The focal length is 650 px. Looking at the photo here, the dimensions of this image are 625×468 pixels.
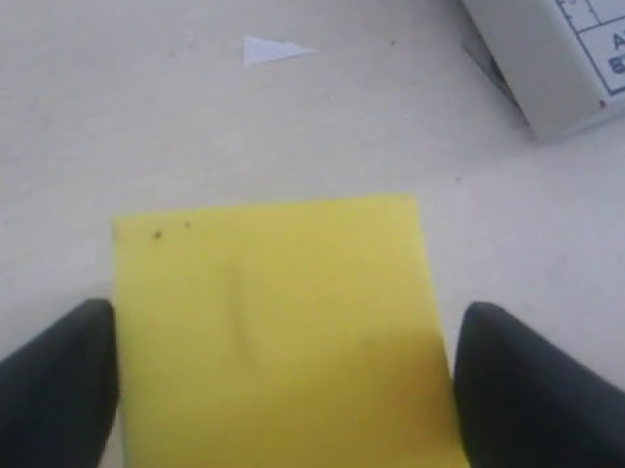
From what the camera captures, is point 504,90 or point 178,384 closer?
point 178,384

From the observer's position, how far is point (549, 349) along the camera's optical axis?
10.3 cm

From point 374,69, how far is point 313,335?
0.11 meters

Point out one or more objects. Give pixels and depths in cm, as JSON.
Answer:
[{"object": "yellow cube", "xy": [279, 358], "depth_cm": 11.6}, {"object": "tiny white paper scrap", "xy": [274, 50], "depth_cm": 19.4}, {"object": "trimmer board", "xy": [567, 55], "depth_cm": 17.4}]

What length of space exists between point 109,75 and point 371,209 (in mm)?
98

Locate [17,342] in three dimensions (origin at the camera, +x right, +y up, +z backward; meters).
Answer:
(-0.072, -0.026, -0.160)

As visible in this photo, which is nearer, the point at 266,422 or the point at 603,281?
the point at 266,422

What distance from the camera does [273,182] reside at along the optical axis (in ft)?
0.60

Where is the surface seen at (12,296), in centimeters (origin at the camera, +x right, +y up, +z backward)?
(-7.5, -1.6, -16.3)

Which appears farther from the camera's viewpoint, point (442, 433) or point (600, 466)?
point (442, 433)

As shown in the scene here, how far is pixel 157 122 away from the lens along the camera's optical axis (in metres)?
0.18

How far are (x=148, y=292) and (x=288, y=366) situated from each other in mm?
28

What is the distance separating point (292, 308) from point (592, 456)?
0.06 m

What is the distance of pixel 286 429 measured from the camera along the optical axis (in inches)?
4.45

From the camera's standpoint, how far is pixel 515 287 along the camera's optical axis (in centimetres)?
18.7

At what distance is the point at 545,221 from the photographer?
7.64 inches

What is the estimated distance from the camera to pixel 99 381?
109 mm

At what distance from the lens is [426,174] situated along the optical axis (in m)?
0.19
